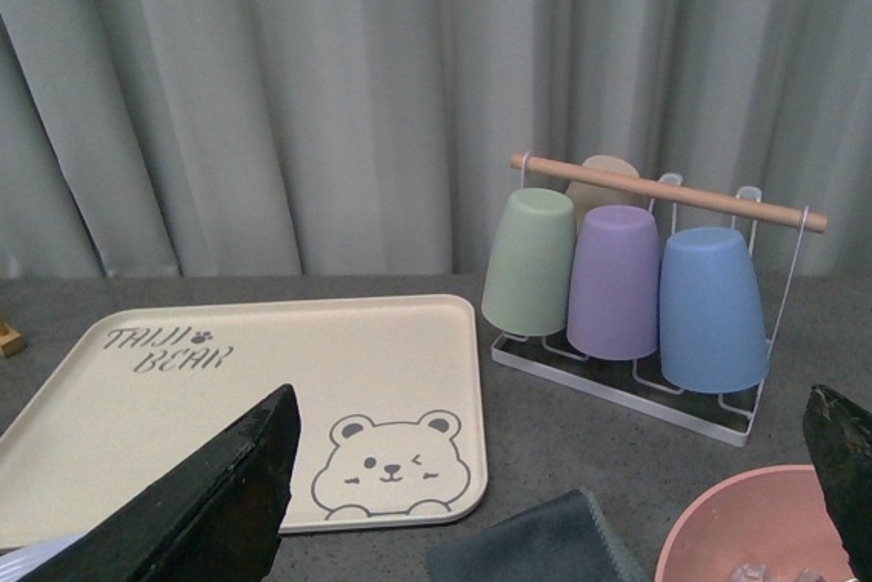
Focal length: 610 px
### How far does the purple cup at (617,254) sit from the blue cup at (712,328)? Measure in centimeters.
8.3cm.

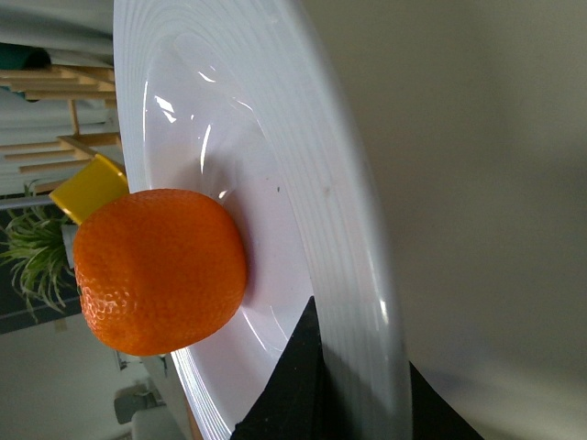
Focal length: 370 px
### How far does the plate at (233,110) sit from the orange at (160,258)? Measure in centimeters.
6.0cm.

